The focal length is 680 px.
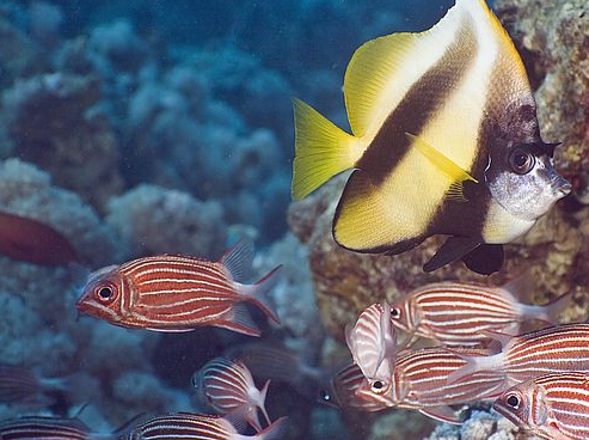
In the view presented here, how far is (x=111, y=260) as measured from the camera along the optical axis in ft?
20.8

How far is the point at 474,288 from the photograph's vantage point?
3.01 meters

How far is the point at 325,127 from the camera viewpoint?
2.02m

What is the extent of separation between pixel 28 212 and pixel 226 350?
2353mm

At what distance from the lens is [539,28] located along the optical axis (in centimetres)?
405

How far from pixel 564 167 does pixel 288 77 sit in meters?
12.9

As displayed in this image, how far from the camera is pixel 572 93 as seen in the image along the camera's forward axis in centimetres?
346

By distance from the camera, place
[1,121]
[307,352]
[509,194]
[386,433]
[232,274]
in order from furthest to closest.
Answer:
[1,121] → [307,352] → [386,433] → [232,274] → [509,194]

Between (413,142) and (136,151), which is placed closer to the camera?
(413,142)

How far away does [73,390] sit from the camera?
15.1 feet

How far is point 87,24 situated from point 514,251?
14.5 meters

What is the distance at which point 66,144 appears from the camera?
8906 mm

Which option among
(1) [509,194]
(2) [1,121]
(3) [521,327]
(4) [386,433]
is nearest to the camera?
(1) [509,194]

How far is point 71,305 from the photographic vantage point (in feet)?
18.8

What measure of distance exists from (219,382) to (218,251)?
382cm

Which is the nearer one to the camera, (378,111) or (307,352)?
(378,111)

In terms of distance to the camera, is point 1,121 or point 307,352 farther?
point 1,121

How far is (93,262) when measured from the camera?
625 cm

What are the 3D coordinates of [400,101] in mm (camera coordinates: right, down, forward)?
(309, -342, 2004)

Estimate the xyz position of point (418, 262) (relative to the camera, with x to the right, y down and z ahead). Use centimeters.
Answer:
(77, 26, 419)

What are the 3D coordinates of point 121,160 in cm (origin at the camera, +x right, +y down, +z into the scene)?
(-247, -83, 996)

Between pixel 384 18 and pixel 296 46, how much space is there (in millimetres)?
2149

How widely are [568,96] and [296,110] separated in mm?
2035
